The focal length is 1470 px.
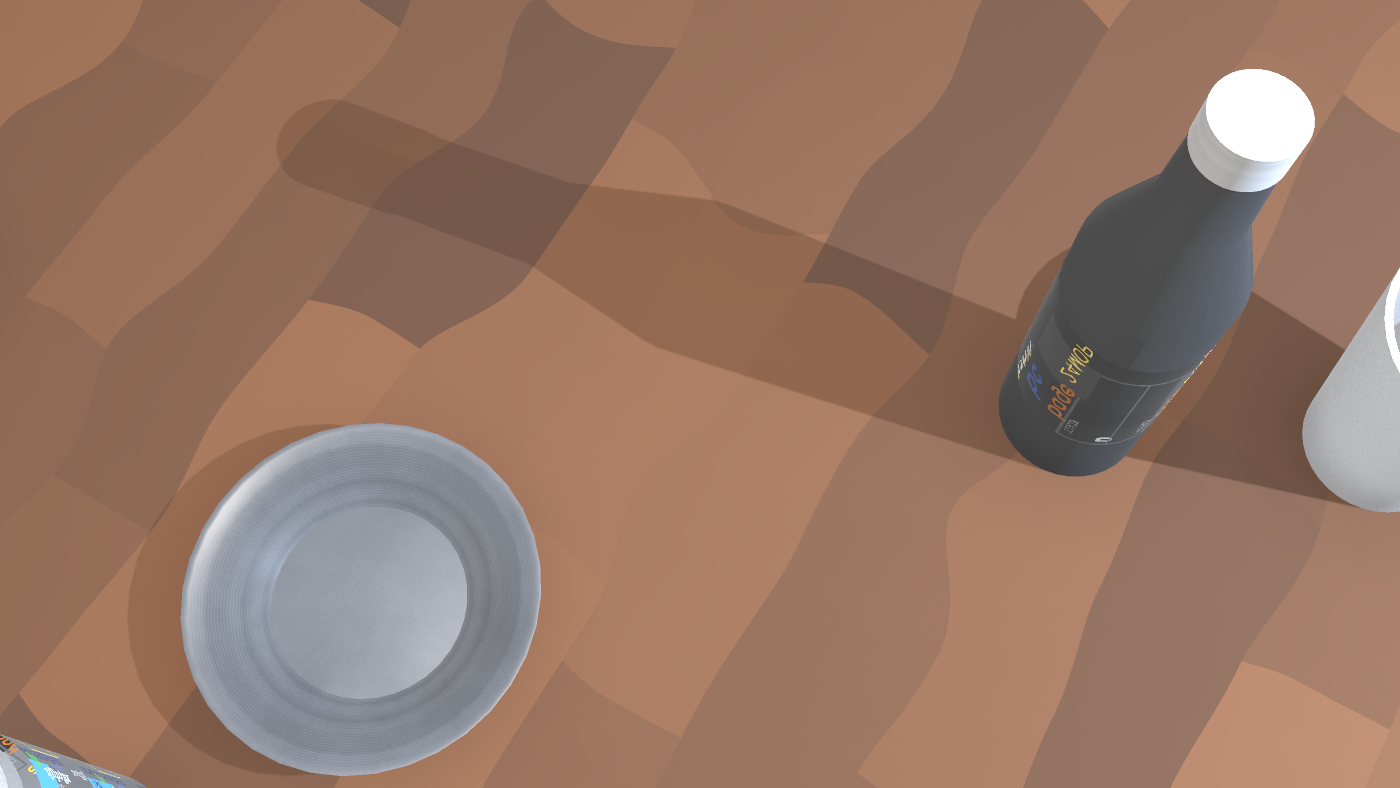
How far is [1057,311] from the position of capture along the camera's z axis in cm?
52.1

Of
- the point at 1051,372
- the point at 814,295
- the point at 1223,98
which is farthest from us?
the point at 814,295

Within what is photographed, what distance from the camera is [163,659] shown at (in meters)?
0.587

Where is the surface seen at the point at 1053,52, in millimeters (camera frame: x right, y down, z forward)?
(166, -160, 689)

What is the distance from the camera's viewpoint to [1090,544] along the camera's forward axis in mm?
603

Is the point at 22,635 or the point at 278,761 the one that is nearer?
the point at 278,761

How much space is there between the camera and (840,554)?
1.973 feet

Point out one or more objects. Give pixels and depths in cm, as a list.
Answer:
- plate (360, 599): 59.1 cm

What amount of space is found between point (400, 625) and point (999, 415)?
263 mm

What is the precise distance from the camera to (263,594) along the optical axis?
59.0 centimetres

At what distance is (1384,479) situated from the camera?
569 millimetres

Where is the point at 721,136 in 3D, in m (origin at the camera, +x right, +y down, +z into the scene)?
(0.010, -0.118, 0.674)

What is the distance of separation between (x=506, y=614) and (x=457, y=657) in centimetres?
2.6

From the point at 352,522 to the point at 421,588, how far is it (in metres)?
0.041

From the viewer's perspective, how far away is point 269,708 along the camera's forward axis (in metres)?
0.567

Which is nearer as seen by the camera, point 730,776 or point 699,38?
point 730,776

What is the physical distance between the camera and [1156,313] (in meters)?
0.475

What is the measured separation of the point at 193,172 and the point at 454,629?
0.816 feet
